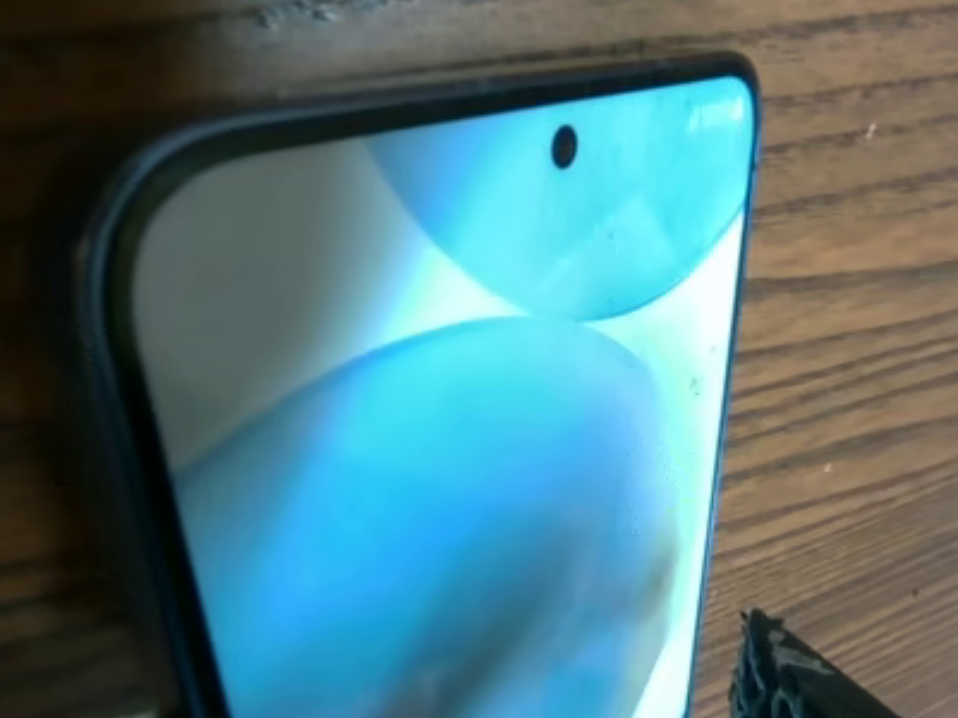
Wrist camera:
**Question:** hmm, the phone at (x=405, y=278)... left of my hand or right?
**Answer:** Left.

